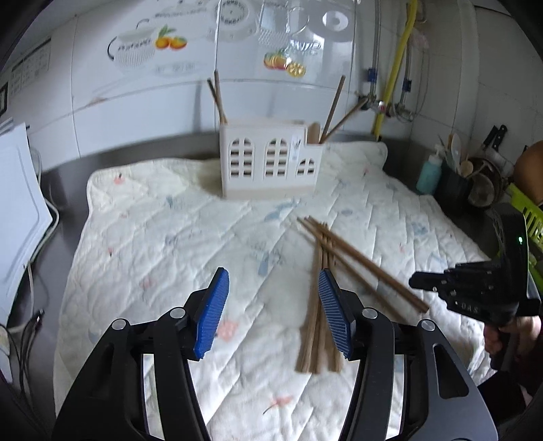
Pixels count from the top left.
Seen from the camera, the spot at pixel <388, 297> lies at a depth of 22.3 centimetres.
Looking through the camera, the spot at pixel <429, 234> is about 33.1 centimetres away.
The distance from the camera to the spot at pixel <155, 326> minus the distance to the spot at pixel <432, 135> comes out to -44.3 centimetres.
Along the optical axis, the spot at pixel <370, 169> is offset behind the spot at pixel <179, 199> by 18.4 centimetres.
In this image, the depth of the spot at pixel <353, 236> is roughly 32.0 centimetres.
